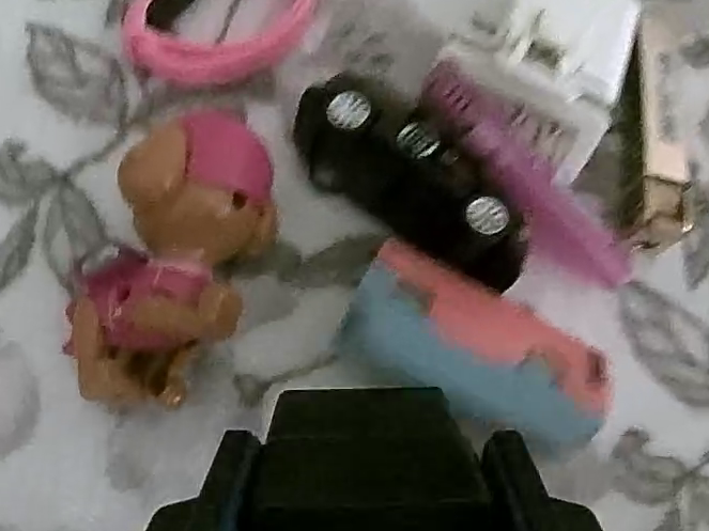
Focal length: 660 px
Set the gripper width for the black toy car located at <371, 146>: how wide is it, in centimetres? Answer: 3.1 cm
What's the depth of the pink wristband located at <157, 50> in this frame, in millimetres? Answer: 182 mm
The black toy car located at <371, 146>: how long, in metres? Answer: 0.068 m
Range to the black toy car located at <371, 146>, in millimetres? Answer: 162 mm
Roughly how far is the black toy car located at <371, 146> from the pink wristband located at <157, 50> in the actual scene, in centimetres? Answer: 7.5 cm
